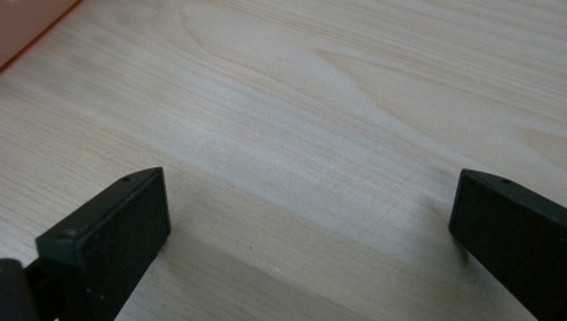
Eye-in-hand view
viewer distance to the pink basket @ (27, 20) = 12.4 centimetres.
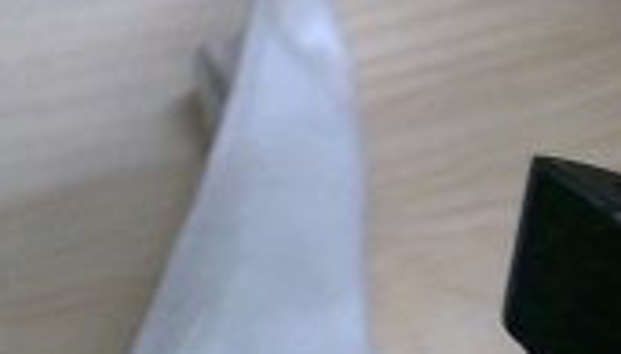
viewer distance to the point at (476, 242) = 19.4 centimetres.
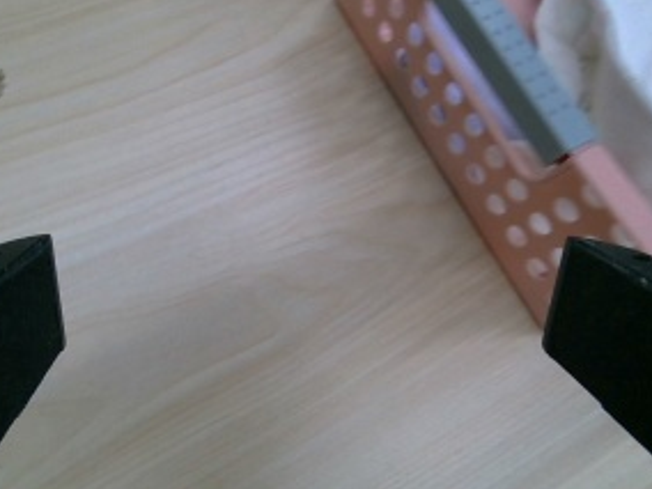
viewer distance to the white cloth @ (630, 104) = 23.7 centimetres.
